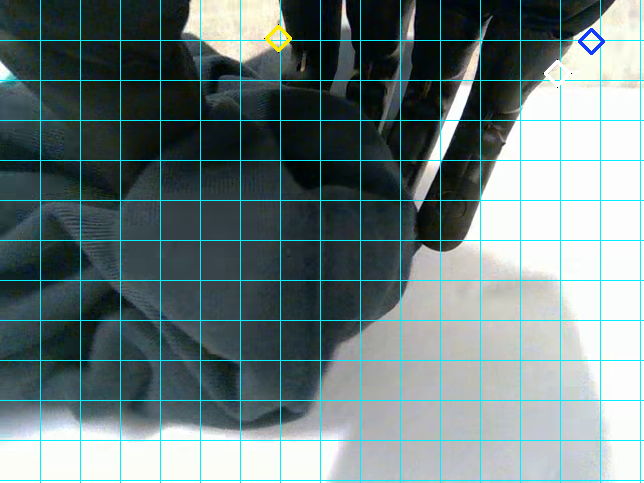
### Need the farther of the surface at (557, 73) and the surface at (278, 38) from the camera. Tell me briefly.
My answer is the surface at (278, 38).

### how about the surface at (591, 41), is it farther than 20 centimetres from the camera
yes

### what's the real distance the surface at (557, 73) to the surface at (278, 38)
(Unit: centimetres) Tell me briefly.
Approximately 44.7 centimetres.

